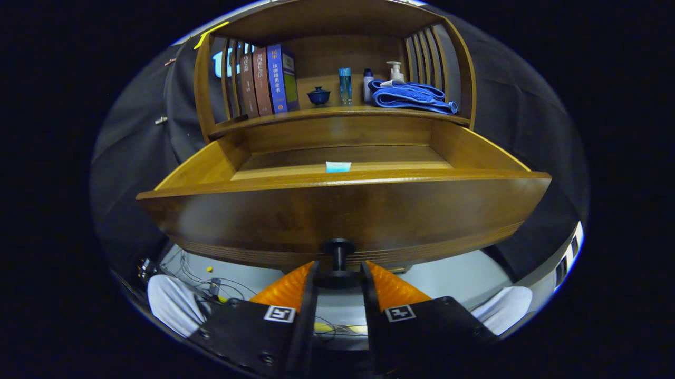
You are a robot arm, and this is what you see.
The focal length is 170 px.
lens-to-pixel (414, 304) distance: 0.063 m
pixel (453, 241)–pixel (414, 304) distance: 0.120 m
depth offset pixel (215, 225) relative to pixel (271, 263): -0.025 m
